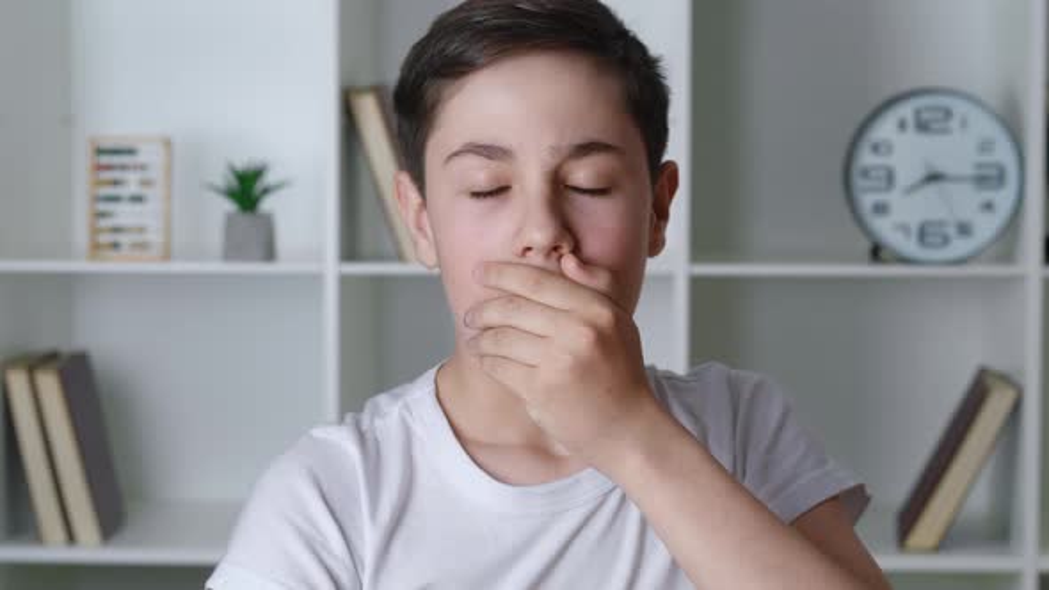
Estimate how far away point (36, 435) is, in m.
2.12
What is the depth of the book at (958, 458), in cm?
211.1
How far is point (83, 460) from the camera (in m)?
2.13
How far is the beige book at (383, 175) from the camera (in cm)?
215.8
